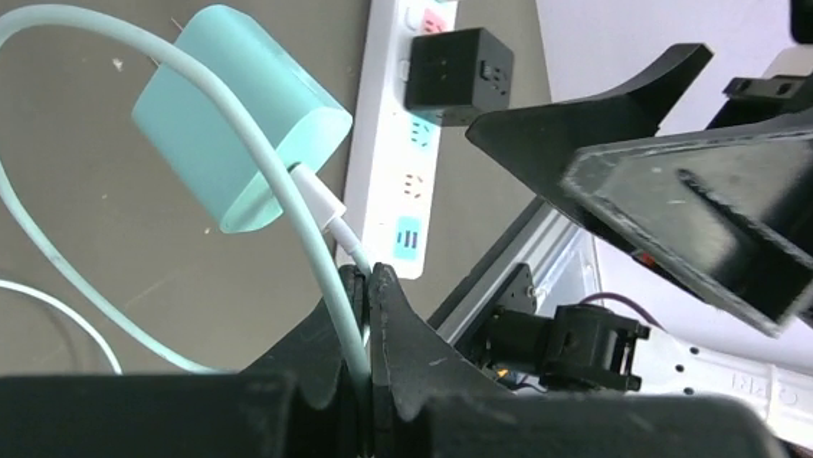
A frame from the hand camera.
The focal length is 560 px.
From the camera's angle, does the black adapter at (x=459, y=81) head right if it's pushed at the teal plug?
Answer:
no
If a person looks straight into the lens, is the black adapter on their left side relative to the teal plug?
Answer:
yes
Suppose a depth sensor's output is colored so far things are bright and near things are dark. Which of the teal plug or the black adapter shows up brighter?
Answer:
the black adapter
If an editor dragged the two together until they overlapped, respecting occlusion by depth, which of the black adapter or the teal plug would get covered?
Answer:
the black adapter
